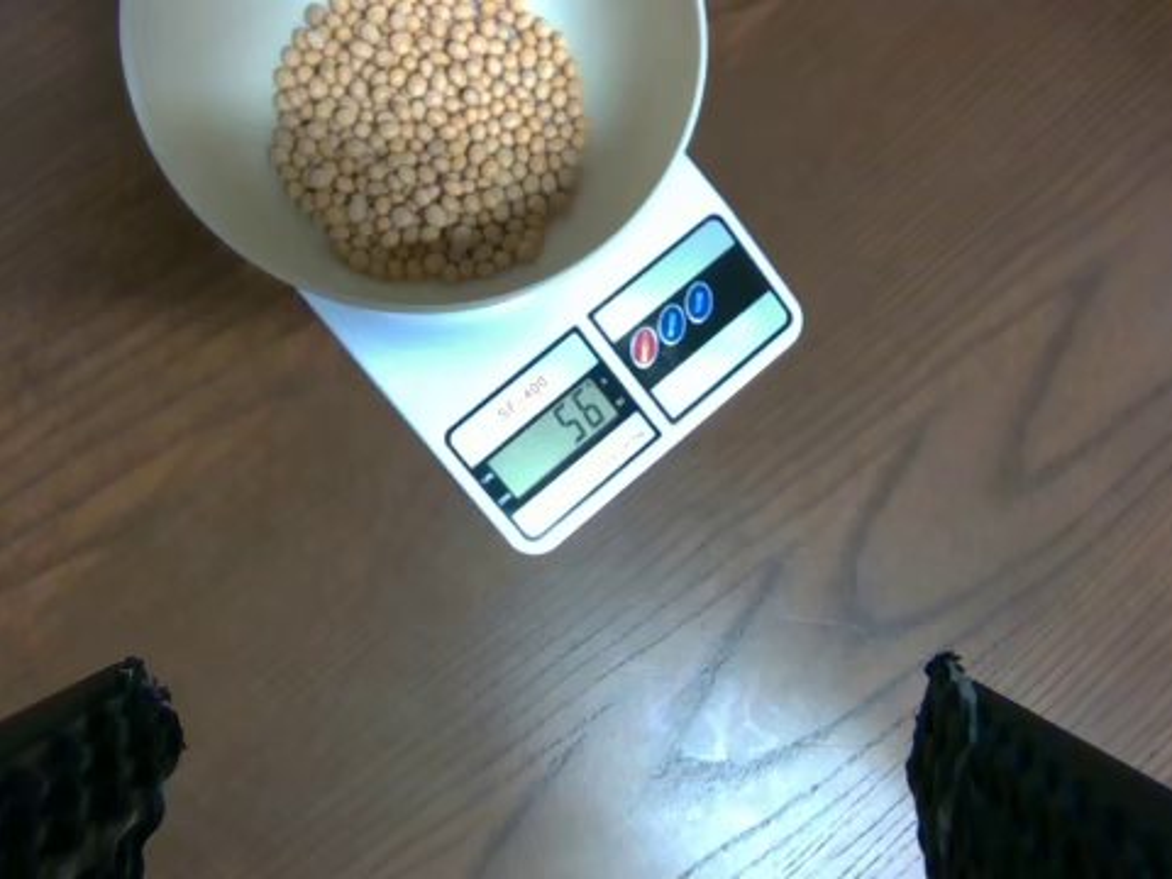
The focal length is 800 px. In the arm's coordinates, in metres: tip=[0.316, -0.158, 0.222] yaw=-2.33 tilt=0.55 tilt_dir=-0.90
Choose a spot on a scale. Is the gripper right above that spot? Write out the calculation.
Scale: at (604, 401)
Spot straight below the gripper: (498, 571)
Offset right in the picture ~ 0.039 m
Offset up in the picture ~ 0.068 m
Picture right, in the arm's axes = (cos(yaw), sin(yaw)) = (cos(-2.33), sin(-2.33)) = (-0.688, -0.725)
Picture up, in the arm's axes = (-sin(yaw), cos(yaw)) = (0.725, -0.688)
Move = offset right * picture right + offset up * picture up = 0.039 * (-0.688, -0.725) + 0.068 * (0.725, -0.688) = (0.022, -0.075) m
New position = tip + move = (0.316, -0.158) + (0.022, -0.075) = (0.338, -0.233) m
Length of the move = sqrt(0.022**2 + (-0.075)**2) = 0.078 m
Lined up (within 0.02 m)? 0.078 >= 0.02, so no
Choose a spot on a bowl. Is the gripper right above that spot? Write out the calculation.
Bowl: at (203, 169)
Spot straight below the gripper: (498, 571)
Offset right in the picture ~ -0.094 m
Offset up in the picture ~ 0.126 m
Picture right, in the arm's axes = (cos(yaw), sin(yaw)) = (cos(-2.33), sin(-2.33)) = (-0.688, -0.725)
Picture up, in the arm's axes = (-sin(yaw), cos(yaw)) = (0.725, -0.688)
Move = offset right * picture right + offset up * picture up = -0.094 * (-0.688, -0.725) + 0.126 * (0.725, -0.688) = (0.156, -0.019) m
New position = tip + move = (0.316, -0.158) + (0.156, -0.019) = (0.472, -0.177) m
Length of the move = sqrt(0.156**2 + (-0.019)**2) = 0.157 m
Lined up (within 0.02 m)? 0.157 >= 0.02, so no
